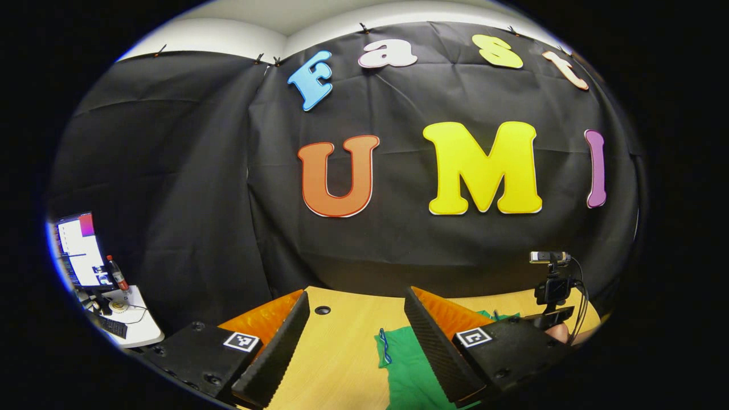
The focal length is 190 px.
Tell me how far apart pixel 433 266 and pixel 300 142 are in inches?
23.77

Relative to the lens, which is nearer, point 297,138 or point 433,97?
point 433,97

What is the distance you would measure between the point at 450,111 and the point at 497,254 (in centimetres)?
46.1

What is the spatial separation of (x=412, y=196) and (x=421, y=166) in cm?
9.3

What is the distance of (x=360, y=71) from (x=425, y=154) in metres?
0.396

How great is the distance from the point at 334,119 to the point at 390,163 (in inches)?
9.74

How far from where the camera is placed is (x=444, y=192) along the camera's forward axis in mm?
423

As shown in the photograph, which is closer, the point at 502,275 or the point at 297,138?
the point at 502,275

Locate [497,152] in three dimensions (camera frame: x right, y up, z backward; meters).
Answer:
(0.339, 0.155, -0.348)

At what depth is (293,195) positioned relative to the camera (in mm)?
566

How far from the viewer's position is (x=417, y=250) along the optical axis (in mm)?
465

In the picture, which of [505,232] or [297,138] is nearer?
[505,232]

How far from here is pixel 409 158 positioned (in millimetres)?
446

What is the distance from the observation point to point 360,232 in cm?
51.2

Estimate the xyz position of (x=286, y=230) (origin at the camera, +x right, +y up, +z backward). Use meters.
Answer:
(-0.268, -0.095, -0.581)

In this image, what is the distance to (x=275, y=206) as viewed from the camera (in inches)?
22.48

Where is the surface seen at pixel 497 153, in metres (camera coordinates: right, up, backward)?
(0.338, 0.154, -0.348)

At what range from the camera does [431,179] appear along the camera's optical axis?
17.09 inches

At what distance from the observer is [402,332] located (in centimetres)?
34.5

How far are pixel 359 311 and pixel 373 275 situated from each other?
0.135m

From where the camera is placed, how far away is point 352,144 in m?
0.491
